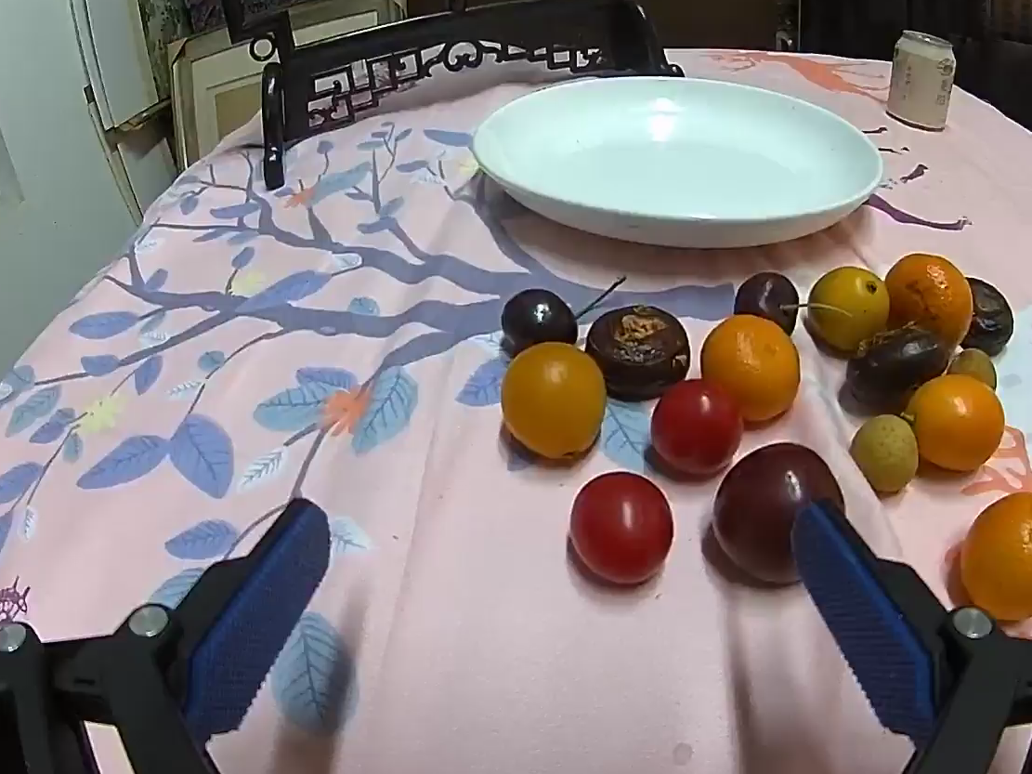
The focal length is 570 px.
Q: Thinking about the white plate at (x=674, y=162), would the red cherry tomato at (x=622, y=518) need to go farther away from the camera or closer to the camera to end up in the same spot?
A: farther
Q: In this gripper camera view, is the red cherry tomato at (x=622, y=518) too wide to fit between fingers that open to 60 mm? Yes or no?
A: no
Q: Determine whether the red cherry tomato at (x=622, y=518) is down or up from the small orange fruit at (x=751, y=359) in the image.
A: down
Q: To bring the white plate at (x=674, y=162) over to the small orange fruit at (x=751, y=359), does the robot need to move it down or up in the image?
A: down
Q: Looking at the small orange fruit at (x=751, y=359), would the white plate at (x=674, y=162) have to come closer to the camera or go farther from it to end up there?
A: closer
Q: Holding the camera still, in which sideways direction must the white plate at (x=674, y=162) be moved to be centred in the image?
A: left
